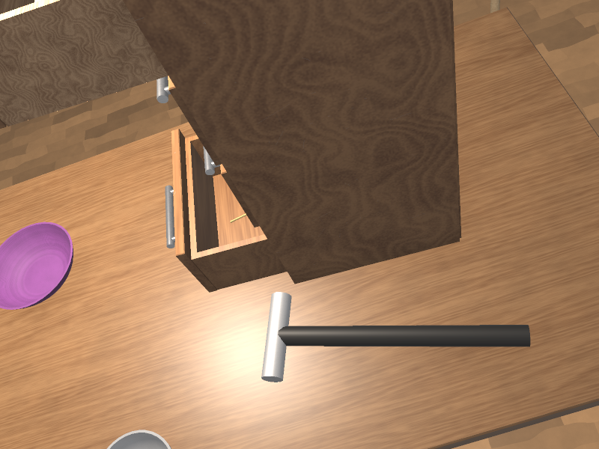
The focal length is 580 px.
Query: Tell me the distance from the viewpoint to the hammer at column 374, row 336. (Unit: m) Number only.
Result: 0.688
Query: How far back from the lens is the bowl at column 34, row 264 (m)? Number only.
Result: 0.910
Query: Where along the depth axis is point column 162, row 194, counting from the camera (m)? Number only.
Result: 0.922
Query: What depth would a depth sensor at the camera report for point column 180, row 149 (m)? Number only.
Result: 0.799
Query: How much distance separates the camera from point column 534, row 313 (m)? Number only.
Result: 0.679
